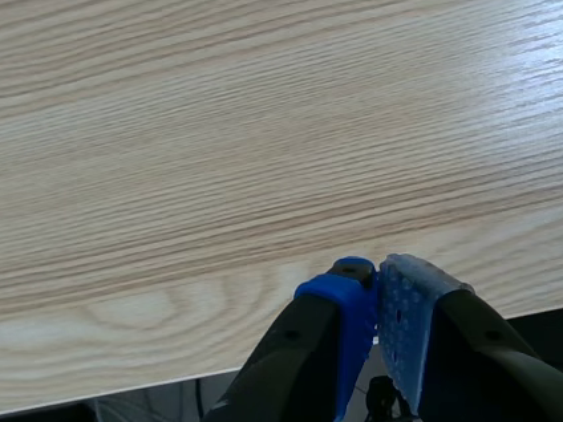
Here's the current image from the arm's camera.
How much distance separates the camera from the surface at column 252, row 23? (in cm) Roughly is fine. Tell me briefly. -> Depth: 22 cm.
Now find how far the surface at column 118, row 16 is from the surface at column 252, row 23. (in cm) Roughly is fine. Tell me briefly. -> 6 cm or so.
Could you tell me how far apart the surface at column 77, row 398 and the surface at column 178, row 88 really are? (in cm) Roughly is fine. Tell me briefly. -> Around 13 cm, point to point.
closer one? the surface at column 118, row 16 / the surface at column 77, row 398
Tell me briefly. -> The surface at column 77, row 398 is closer to the camera.
